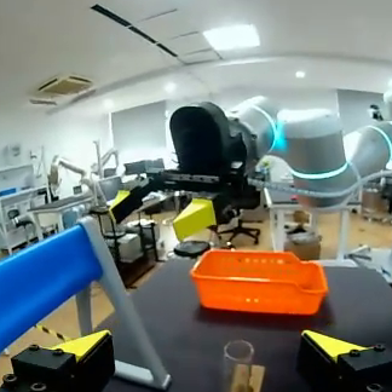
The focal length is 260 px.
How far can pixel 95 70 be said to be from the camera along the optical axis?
3331mm

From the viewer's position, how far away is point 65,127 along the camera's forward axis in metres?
5.062

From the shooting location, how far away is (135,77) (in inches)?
156.78

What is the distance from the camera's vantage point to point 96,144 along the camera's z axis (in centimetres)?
298.7

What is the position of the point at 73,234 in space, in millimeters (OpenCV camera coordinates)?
(-145, 40, 276)

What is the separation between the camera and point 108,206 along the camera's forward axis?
2.127 metres

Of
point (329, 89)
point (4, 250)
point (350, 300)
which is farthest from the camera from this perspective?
point (329, 89)

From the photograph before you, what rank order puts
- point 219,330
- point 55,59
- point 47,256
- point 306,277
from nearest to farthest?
1. point 47,256
2. point 219,330
3. point 306,277
4. point 55,59

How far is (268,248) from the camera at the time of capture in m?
2.829

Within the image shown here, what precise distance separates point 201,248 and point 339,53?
130.49 inches

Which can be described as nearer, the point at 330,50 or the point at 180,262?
the point at 180,262

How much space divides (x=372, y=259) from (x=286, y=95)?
3864mm

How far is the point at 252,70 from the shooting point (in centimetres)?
385.9

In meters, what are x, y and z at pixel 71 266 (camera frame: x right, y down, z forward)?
(-0.140, 0.074, 0.256)

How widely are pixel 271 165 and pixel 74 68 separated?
141.50 inches

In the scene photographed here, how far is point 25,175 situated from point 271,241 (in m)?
4.420

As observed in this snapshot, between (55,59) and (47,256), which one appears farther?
(55,59)

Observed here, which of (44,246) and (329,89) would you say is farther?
(329,89)

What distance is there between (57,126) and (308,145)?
5667mm

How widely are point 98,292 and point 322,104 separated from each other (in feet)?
16.666

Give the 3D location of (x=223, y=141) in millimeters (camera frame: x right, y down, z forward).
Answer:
(31, -65, 294)

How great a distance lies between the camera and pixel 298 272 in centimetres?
58.3

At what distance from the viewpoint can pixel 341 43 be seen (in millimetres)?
2501
